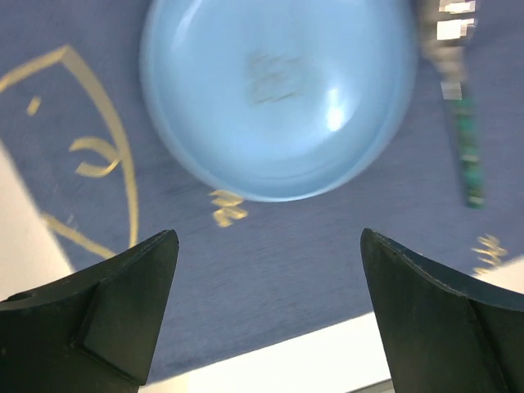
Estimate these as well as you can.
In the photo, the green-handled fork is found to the right of the gripper.
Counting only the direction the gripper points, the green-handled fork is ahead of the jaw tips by 18.8 centimetres.
